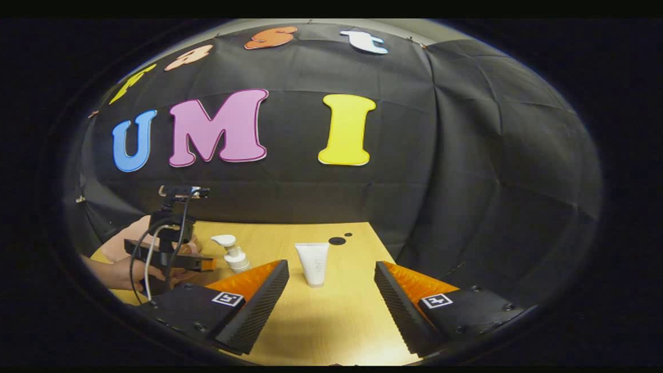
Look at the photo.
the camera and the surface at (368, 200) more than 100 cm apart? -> nope
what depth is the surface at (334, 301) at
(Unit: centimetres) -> 27.8 cm
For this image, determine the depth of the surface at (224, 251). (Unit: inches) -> 15.9 in
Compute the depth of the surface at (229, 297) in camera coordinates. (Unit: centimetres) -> 5.9 cm
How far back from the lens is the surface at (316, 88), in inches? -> 16.6 in
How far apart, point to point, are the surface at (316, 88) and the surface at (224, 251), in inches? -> 24.2 in
